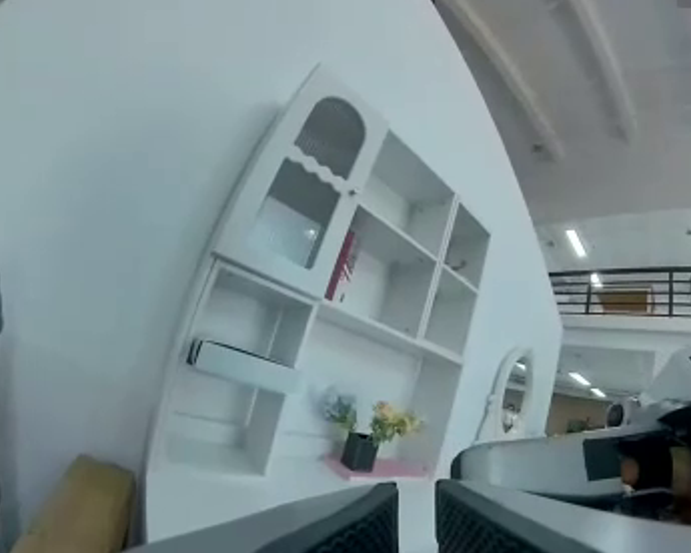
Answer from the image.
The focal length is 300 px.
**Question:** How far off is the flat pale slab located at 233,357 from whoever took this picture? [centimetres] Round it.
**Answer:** About 65 centimetres

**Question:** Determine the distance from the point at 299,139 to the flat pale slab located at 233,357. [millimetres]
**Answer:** About 602 millimetres

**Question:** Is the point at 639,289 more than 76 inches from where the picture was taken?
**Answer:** Yes

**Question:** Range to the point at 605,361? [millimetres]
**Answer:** About 3441 millimetres

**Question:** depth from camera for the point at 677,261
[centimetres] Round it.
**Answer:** About 345 centimetres

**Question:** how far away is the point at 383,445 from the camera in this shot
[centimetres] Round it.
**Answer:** About 114 centimetres

